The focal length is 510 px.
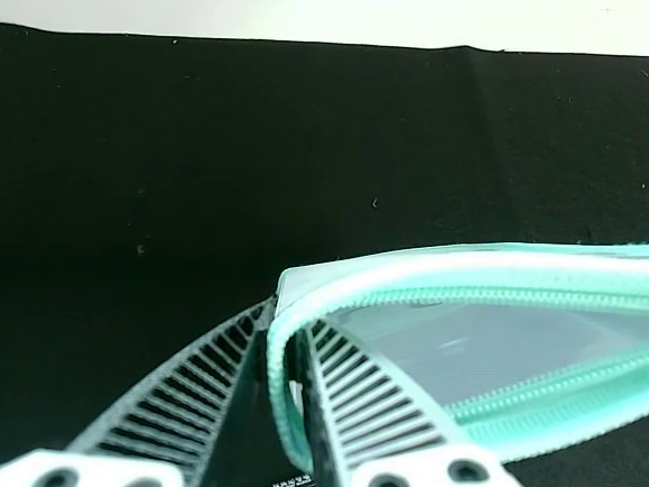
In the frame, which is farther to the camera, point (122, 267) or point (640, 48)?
point (640, 48)

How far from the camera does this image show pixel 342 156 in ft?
1.291

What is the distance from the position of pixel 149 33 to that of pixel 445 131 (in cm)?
24.6

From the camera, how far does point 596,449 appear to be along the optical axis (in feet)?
1.169

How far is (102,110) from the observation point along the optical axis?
1.183 ft

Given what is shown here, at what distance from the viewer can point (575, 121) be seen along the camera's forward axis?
45.8 cm

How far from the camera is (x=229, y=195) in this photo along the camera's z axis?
361 mm

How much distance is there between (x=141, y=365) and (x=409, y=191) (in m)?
0.228

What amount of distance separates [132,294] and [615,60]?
1.583ft

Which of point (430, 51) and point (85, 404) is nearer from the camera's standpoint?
point (85, 404)

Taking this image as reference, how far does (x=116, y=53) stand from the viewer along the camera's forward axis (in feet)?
1.239

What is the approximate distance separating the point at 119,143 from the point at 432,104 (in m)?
0.250

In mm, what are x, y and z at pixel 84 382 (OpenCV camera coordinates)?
(-142, 82, 301)

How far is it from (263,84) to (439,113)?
148mm

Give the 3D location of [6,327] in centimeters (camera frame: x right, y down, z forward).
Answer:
(-18.9, 5.0, 30.1)

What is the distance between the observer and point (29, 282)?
0.312 meters

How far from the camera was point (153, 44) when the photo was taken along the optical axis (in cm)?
38.7

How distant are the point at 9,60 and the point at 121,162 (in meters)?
0.111

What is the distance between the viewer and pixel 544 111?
45.3 cm

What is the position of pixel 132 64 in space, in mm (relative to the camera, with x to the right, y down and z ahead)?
(-143, -134, 378)
